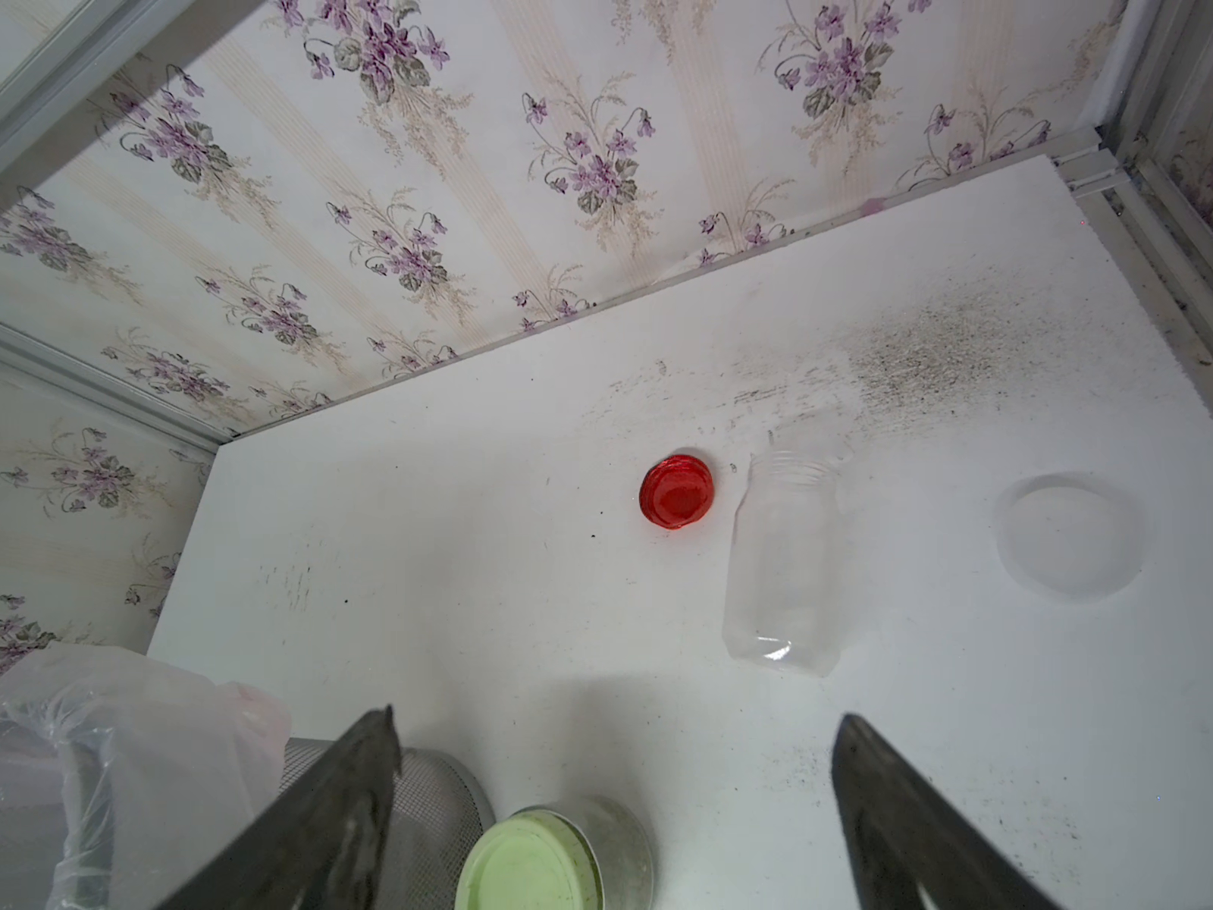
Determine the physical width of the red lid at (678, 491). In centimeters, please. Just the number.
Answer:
6.6
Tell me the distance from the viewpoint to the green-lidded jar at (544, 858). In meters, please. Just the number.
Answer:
0.277
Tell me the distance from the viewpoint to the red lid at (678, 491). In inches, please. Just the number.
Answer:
17.5
